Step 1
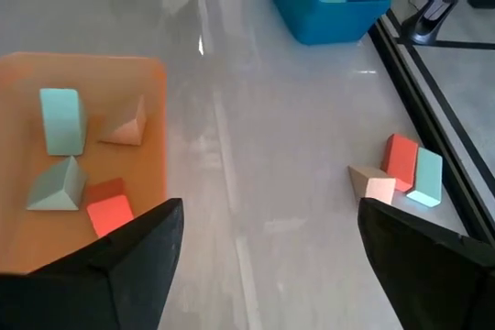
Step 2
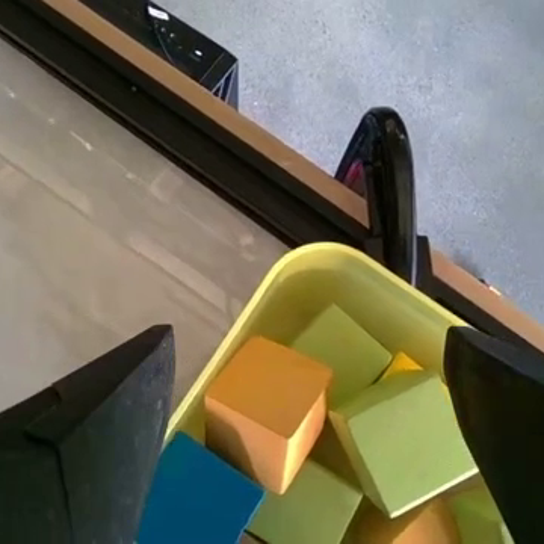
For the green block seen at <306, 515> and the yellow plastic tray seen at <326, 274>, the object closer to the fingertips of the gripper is the yellow plastic tray.
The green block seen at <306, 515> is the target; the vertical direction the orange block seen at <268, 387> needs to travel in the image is down.
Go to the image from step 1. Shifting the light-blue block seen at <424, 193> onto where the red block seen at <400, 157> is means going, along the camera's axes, 0.6 inches left, 1.5 inches up and 0.7 inches forward.
